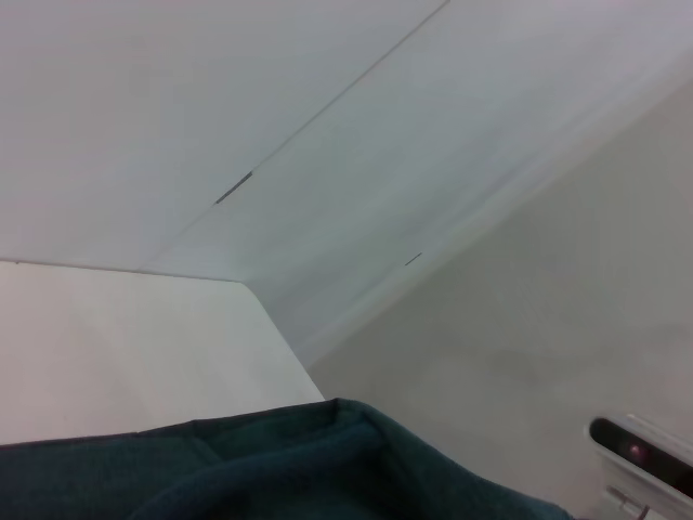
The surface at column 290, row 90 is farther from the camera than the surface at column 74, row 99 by 0.13 meters.
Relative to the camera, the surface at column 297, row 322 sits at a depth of 1.22 meters.
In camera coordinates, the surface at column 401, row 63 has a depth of 0.59 meters.
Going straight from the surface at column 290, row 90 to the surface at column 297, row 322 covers 0.74 meters.
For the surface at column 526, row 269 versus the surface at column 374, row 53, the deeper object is the surface at column 526, row 269.
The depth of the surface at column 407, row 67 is 0.60 meters.
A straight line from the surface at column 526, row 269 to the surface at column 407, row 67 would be 1.16 meters long.
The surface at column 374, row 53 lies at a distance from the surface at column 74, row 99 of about 0.25 meters.
